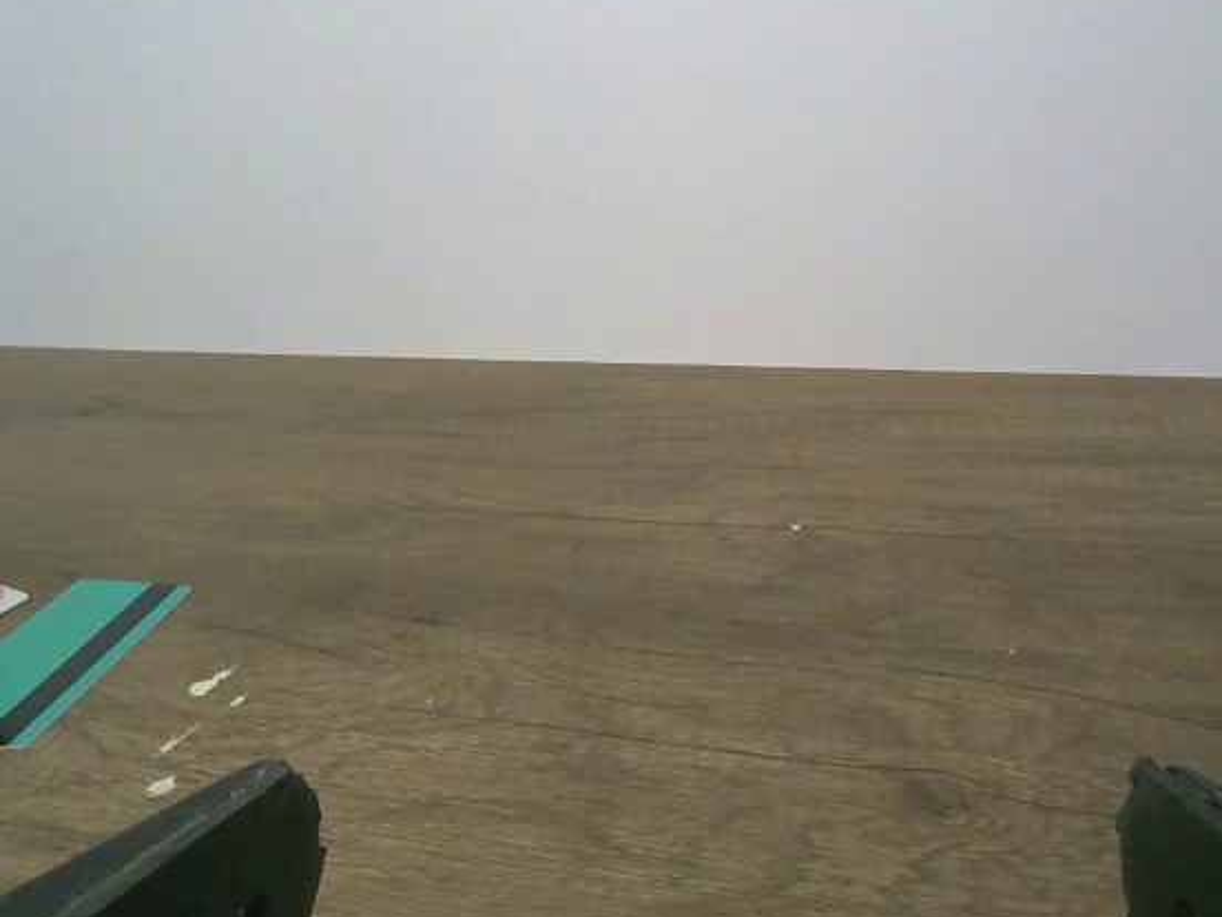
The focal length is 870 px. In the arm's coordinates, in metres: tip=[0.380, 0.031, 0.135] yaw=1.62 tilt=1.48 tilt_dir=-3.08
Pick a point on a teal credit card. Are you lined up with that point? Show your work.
Teal credit card: pixel (67, 647)
Spot straight below the gripper: below the image
Offset right in the image ≈ -0.250 m
Offset up in the image ≈ 0.182 m
Image right, in the arm's axes = (cos(yaw), sin(yaw)) = (cos(1.62), sin(1.62)) = (-0.049, 0.999)
Image up, in the arm's axes = (-sin(yaw), cos(yaw)) = (-0.999, -0.049)
Move = offset right × image right + offset up × image up = -0.250 × (-0.049, 0.999) + 0.182 × (-0.999, -0.049) = (-0.170, -0.259) m
Goal = tip + move = (0.380, 0.031) + (-0.170, -0.259) = (0.210, -0.228) m
Length of the move = √((-0.170)² + (-0.259)²) = 0.310 m
Lined up (within 0.02 m)? 0.310 ≥ 0.02, so no
